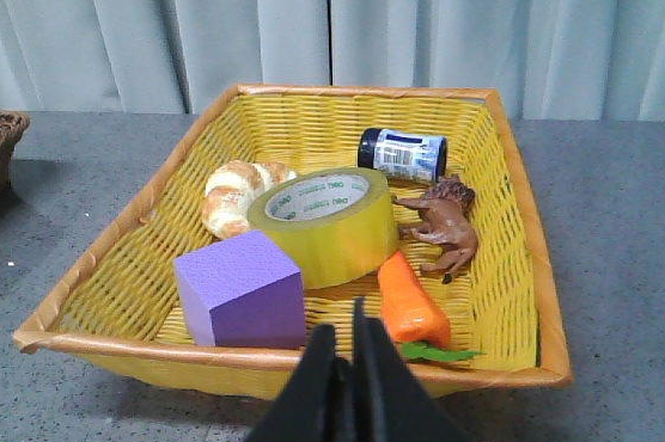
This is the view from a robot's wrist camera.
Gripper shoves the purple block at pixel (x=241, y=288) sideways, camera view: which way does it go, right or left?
Left.

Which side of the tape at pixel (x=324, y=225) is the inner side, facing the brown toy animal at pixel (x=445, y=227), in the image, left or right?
Right.

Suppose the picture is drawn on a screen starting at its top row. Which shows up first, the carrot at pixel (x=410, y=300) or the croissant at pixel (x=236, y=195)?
The croissant.

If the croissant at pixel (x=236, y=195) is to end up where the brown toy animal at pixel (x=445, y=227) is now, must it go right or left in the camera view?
Right.

